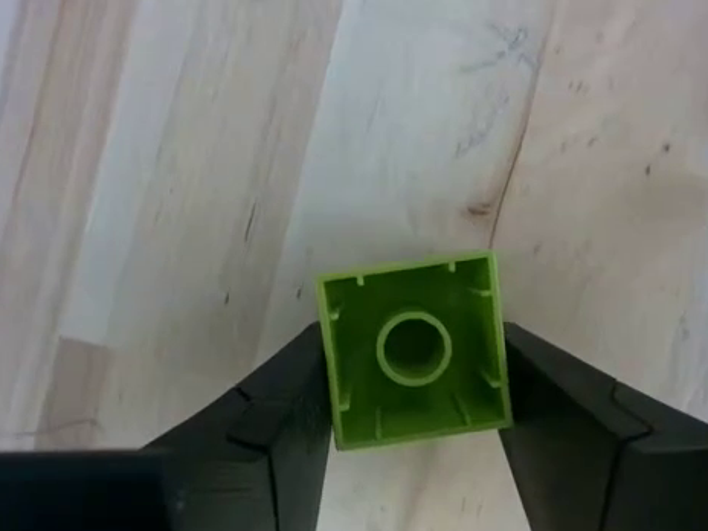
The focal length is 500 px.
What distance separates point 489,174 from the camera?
10.9 cm

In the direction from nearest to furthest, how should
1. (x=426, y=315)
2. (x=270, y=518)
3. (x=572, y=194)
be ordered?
(x=270, y=518) < (x=426, y=315) < (x=572, y=194)

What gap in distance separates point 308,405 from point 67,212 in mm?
75

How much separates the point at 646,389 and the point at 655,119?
0.198ft

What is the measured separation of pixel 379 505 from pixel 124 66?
4.46 inches

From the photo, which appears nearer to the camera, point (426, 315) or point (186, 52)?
point (426, 315)

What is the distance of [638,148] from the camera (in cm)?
10.8

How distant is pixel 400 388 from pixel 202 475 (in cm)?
5.8

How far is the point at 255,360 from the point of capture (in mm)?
112

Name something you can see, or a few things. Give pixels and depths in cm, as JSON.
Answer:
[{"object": "tabletop", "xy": [116, 174], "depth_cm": 11.3}, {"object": "green brick", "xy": [415, 348], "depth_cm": 9.5}]

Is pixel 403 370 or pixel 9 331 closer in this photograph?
pixel 403 370

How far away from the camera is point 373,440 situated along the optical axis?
8.8 cm

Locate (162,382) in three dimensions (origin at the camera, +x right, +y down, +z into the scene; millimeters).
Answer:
(-43, 26, 113)

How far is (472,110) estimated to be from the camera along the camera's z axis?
10.9 cm

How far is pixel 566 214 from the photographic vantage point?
10.9 cm

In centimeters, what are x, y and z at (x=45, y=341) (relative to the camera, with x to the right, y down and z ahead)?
(-6.9, 1.7, 11.4)

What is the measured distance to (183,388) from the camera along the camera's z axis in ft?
0.370

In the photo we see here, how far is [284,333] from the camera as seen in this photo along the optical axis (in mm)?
112
